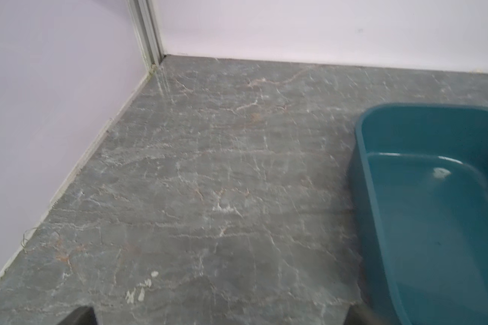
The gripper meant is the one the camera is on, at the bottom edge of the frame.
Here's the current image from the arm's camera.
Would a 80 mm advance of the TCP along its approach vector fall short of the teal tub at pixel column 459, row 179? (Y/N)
Y

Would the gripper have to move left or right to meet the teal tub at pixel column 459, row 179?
right

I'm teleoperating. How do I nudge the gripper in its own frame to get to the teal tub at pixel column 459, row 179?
right by 275 mm; down by 39 mm; forward by 186 mm

